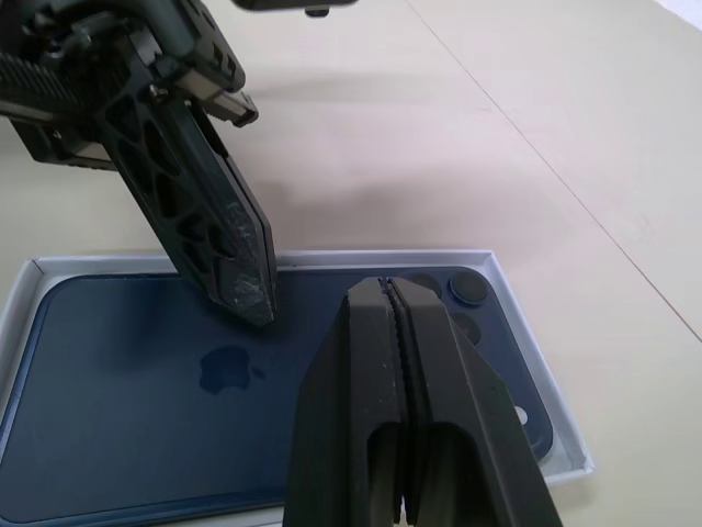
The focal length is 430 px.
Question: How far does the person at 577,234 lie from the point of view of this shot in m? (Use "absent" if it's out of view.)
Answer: absent

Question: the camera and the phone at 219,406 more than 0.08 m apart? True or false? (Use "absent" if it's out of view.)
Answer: True

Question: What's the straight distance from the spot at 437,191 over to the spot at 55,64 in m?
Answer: 0.171

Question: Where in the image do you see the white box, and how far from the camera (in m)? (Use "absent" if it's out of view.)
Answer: 531,362, 0.164 m

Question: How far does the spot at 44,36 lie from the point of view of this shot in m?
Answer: 0.103

